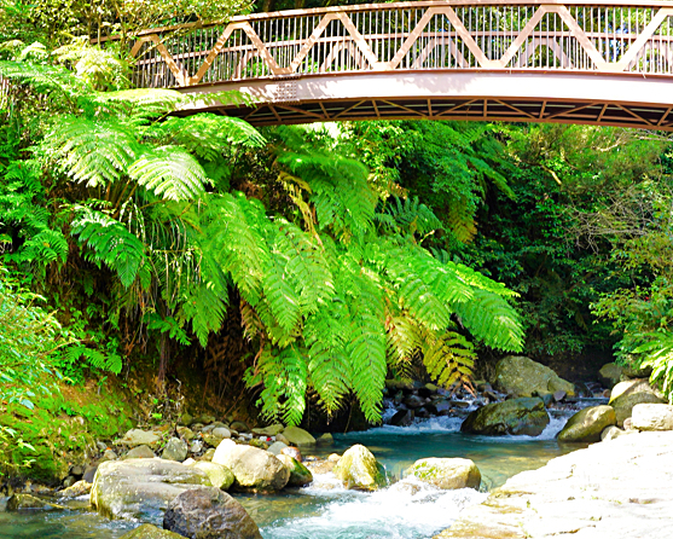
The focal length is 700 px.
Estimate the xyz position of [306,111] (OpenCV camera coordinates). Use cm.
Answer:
(-42, -216, 948)

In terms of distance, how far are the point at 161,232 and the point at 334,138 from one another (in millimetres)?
3733

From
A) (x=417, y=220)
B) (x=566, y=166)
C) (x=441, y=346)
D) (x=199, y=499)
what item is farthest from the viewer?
(x=566, y=166)

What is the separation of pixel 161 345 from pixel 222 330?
836mm

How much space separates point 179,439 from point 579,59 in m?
7.29

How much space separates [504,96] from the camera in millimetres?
8664

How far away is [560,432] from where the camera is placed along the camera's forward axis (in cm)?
954

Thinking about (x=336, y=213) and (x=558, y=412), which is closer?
(x=336, y=213)

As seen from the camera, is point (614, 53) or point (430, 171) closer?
point (614, 53)

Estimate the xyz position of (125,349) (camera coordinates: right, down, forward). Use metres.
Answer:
(-2.31, 0.87, 7.52)

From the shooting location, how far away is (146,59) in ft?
31.1

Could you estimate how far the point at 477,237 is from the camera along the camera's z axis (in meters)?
14.3

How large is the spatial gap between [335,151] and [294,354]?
117 inches

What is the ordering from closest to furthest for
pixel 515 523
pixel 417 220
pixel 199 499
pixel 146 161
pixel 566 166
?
pixel 515 523, pixel 199 499, pixel 146 161, pixel 417 220, pixel 566 166

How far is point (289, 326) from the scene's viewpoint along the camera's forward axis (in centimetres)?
694

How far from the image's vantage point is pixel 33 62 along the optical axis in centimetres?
702

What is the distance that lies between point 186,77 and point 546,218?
337 inches

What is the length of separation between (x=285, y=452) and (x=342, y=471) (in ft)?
1.96

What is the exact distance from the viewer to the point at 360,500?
19.2 ft

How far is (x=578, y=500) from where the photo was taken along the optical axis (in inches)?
145

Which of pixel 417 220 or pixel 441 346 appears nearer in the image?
pixel 441 346

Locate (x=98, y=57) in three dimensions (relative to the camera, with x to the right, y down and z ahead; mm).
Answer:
(-2501, -2226, 7162)

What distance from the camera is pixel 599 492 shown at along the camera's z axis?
3.84m
